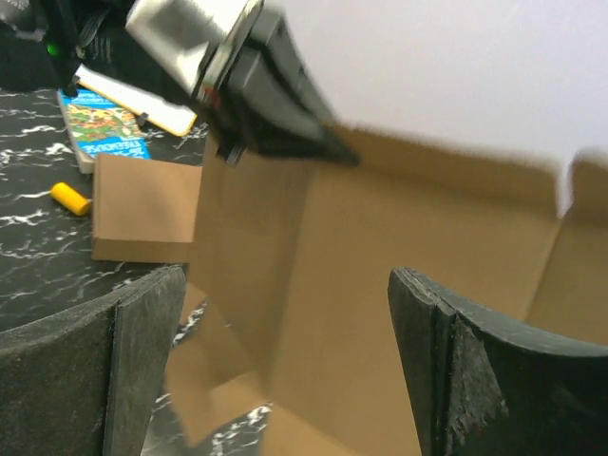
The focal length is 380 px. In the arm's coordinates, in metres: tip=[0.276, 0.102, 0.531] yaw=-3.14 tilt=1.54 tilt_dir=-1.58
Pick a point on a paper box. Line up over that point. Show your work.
Paper box: at (300, 241)
Going straight down, the gripper lands at: (118, 450)
Error right in the picture ≈ 0.075 m
Error up in the picture ≈ 0.124 m
Picture right, in the arm's axes = (cos(yaw), sin(yaw)) = (cos(-3.14), sin(-3.14)) = (-1.000, -0.002)
Picture up, in the arm's axes = (-sin(yaw), cos(yaw)) = (0.002, -1.000)
Move = error right * picture right + error up * picture up = 0.075 * (-1.000, -0.002) + 0.124 * (0.002, -1.000) = (-0.075, -0.124) m
Goal = tip + move = (0.276, 0.102) + (-0.075, -0.124) = (0.201, -0.022) m
Distance to move = sqrt((-0.075)^2 + (-0.124)^2) = 0.145 m
Lined up already (within 0.02 m)? 0.145 >= 0.02, so no
